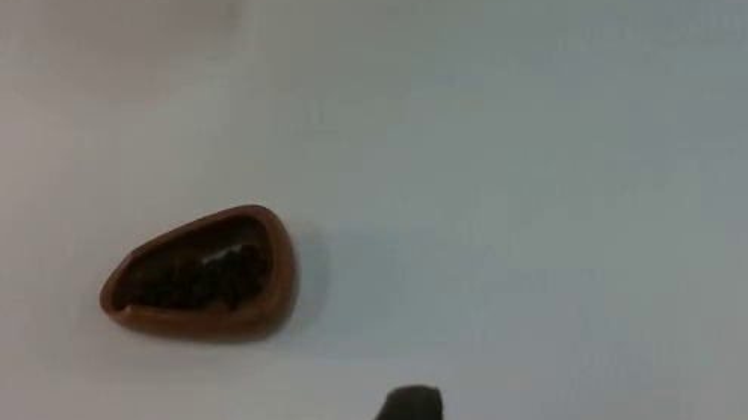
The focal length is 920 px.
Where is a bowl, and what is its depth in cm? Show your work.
Location: (257, 225)
Opposite edges: (114, 271), (293, 271)
Apparent size = 293 - 114 = 179 px
Real size ≈ 9.2 cm
Distance = focal length · real size / apparent size = 920 · 9.2 / 179 = 47.3 cm
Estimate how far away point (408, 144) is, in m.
0.541
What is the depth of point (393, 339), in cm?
45.5
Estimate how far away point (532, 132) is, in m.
0.541
